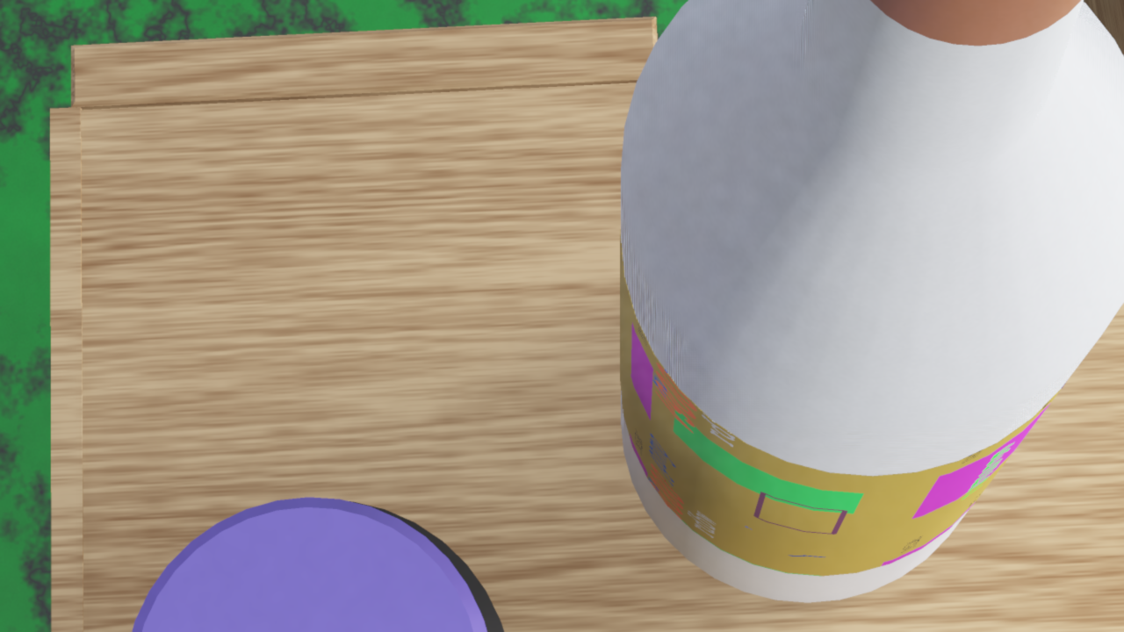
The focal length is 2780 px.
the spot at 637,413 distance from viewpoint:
495mm.
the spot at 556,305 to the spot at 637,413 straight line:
91mm.
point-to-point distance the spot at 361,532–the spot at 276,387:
131mm.
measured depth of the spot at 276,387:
580mm.
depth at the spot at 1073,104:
352mm.
